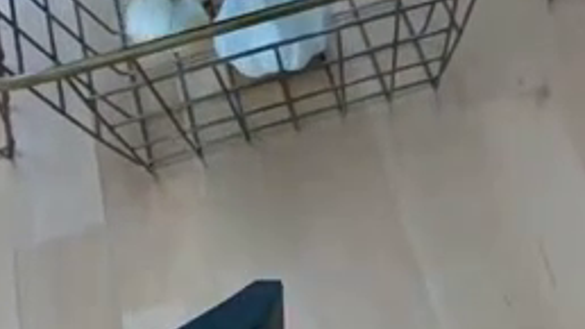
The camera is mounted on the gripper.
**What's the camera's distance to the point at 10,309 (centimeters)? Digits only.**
35.4

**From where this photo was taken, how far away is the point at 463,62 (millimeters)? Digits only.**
380

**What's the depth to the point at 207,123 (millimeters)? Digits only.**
383

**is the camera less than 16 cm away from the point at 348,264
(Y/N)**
N

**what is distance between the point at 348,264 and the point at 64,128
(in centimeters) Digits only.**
16.5

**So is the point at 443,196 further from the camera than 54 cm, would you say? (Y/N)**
N

